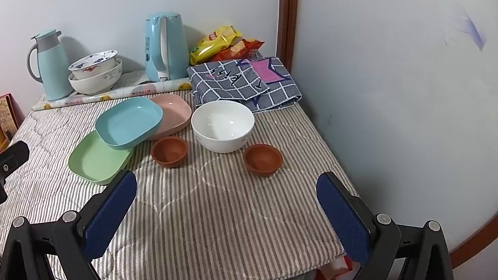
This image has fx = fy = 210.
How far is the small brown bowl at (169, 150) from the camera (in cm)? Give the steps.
Actual span ≈ 7.2 cm
Opposite edges: (150, 152), (188, 152)
Span in the image = 188 - 150 = 38 px
Depth = focal length · actual span / span in the image = 210 · 7.2 / 38 = 39.8 cm
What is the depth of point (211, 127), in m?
0.447
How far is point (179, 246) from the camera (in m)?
0.265
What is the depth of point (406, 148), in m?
0.308
